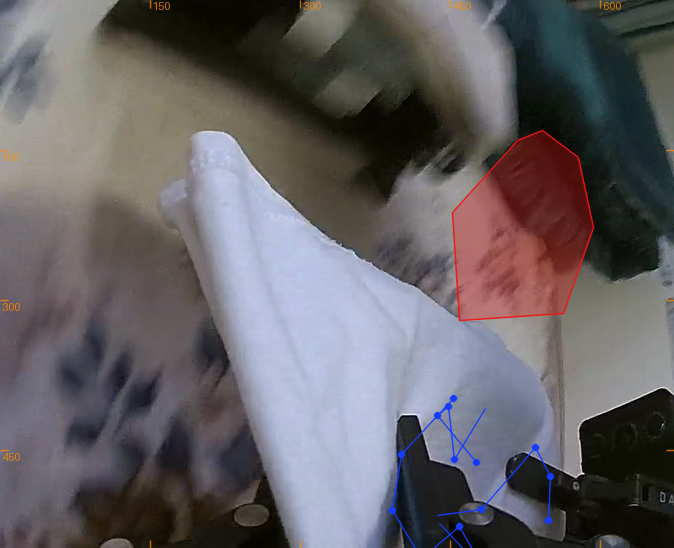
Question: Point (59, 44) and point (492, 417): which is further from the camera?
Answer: point (59, 44)

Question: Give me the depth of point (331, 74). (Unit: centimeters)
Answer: about 28.3 cm

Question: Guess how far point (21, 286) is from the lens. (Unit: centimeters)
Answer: about 20.3 cm

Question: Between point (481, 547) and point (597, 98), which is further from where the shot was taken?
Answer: point (597, 98)

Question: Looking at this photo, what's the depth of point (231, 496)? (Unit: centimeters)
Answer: about 27.3 cm

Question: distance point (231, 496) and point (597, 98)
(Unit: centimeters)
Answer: about 83.4 cm

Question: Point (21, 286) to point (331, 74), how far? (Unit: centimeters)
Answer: about 23.3 cm

